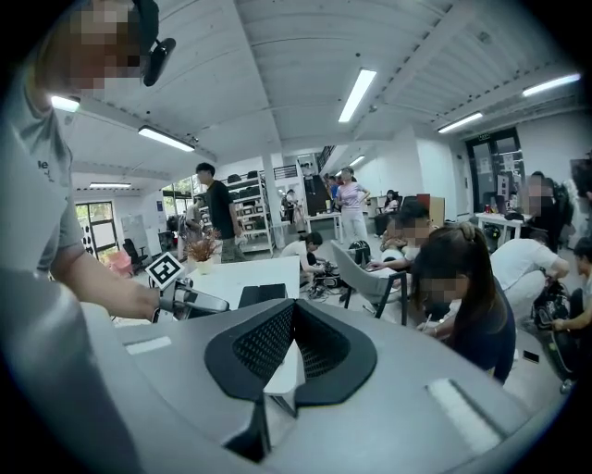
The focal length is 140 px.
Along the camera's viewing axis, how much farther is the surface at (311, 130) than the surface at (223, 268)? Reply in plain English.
The surface at (311, 130) is farther by 2.30 metres.
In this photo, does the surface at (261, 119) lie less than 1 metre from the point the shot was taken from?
No.
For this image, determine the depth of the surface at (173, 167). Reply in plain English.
About 3.23 metres from the camera.
